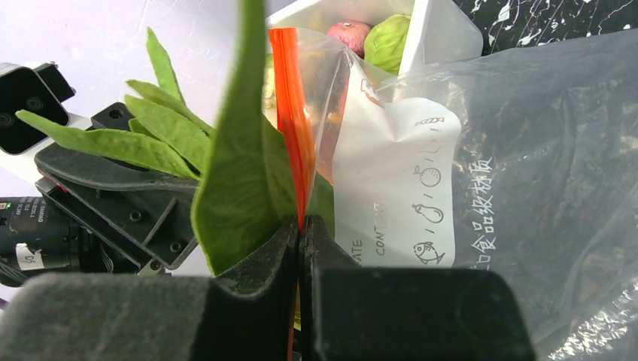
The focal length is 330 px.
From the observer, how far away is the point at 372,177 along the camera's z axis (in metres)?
0.177

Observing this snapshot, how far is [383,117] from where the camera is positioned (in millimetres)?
174

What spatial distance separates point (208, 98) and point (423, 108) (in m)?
0.563

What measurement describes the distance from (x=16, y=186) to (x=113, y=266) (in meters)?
0.410

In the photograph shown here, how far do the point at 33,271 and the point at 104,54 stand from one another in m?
0.451

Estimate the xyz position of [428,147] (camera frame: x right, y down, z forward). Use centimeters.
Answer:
(6.0, -2.0, 17.9)

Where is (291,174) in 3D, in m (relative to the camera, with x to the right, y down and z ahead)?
(-0.012, -0.004, 0.144)

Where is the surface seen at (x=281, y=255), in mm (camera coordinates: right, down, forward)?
(-11, 21, 96)

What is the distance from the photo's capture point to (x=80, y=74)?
540mm

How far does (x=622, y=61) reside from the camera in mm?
293

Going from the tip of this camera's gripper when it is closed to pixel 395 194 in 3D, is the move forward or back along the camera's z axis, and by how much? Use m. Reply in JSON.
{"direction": "forward", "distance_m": 0.029}

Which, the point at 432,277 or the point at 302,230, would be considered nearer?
the point at 432,277

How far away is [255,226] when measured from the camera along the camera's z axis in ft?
0.428

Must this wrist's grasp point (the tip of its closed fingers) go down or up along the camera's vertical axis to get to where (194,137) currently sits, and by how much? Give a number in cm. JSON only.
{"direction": "up", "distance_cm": 4.0}

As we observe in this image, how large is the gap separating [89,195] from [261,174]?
129 mm

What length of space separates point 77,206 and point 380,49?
33.5 centimetres

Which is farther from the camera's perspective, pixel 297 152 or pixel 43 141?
pixel 43 141

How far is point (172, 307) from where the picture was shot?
3.3cm

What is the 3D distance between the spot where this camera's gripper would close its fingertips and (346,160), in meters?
0.044

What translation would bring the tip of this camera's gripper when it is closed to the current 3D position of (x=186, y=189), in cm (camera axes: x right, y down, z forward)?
(-5.9, -1.4, 1.5)

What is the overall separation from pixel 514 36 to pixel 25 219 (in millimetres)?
483

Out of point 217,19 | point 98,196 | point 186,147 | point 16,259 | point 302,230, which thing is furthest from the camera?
point 217,19

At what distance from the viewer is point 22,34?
19.42 inches

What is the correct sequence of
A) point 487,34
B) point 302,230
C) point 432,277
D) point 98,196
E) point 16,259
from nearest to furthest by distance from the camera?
point 432,277 → point 302,230 → point 98,196 → point 16,259 → point 487,34

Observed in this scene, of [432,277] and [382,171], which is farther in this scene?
[382,171]

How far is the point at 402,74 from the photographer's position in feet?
0.948

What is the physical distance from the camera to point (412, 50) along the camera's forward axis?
0.286m
